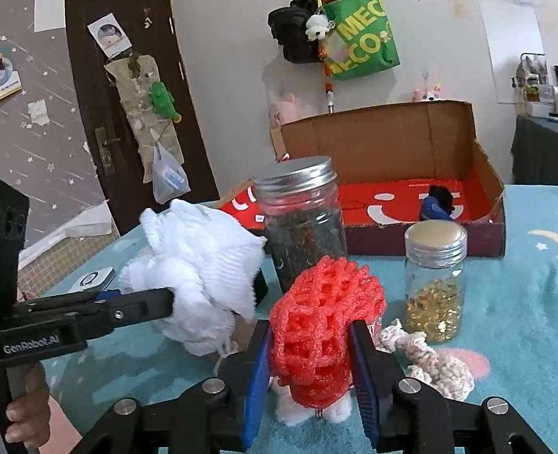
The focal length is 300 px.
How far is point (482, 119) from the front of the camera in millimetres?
1079

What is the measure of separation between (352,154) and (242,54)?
137.7 cm

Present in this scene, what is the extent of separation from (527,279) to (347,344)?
0.704 feet

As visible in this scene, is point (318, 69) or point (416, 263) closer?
point (416, 263)

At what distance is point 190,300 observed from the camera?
0.530 ft

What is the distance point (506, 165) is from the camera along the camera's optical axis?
1093 millimetres

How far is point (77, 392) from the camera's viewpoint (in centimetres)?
21.0

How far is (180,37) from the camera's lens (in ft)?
5.403

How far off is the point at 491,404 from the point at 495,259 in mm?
240

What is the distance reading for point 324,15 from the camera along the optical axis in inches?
41.59

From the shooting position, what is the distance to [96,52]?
3.833 ft

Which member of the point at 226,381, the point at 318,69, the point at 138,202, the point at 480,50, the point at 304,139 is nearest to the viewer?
the point at 226,381

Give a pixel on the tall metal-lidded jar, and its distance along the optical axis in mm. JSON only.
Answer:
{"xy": [303, 226], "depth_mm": 194}

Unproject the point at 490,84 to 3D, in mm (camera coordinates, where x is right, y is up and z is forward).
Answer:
(931, 686, 983)

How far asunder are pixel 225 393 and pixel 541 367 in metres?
0.191

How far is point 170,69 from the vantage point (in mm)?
1636

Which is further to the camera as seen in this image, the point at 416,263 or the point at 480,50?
the point at 480,50

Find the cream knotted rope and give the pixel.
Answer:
(432, 360)

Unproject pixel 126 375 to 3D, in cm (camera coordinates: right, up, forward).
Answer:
(-14.6, -13.2, 22.4)
